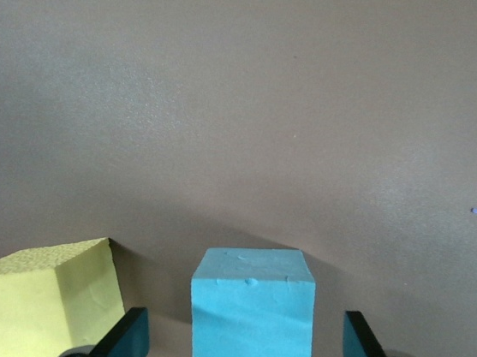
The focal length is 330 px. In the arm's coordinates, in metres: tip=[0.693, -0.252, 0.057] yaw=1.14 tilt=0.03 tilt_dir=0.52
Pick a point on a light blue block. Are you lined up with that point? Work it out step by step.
Light blue block: pixel (252, 294)
Spot straight below the gripper: (246, 325)
Offset right in the image ≈ 0.003 m
Offset up in the image ≈ 0.017 m
Image right, in the arm's axes = (cos(yaw), sin(yaw)) = (cos(1.14), sin(1.14)) = (0.418, 0.909)
Image up, in the arm's axes = (-sin(yaw), cos(yaw)) = (-0.909, 0.418)
Move = offset right × image right + offset up × image up = 0.003 × (0.418, 0.909) + 0.017 × (-0.909, 0.418) = (-0.014, 0.010) m
Target = tip + move = (0.693, -0.252) + (-0.014, 0.010) = (0.679, -0.242) m
Length of the move = √((-0.014)² + 0.010²) = 0.017 m
Lined up (within 0.02 m)? 0.017 < 0.02, so yes
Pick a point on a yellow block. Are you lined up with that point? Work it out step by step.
Yellow block: pixel (56, 299)
Spot straight below the gripper: (246, 325)
Offset right in the image ≈ -0.093 m
Offset up in the image ≈ 0.016 m
Image right, in the arm's axes = (cos(yaw), sin(yaw)) = (cos(1.14), sin(1.14)) = (0.418, 0.909)
Image up, in the arm's axes = (-sin(yaw), cos(yaw)) = (-0.909, 0.418)
Move = offset right × image right + offset up × image up = -0.093 × (0.418, 0.909) + 0.016 × (-0.909, 0.418) = (-0.053, -0.078) m
Target = tip + move = (0.693, -0.252) + (-0.053, -0.078) = (0.640, -0.330) m
Length of the move = √((-0.053)² + (-0.078)²) = 0.094 m
Lined up (within 0.02 m)? 0.094 ≥ 0.02, so no
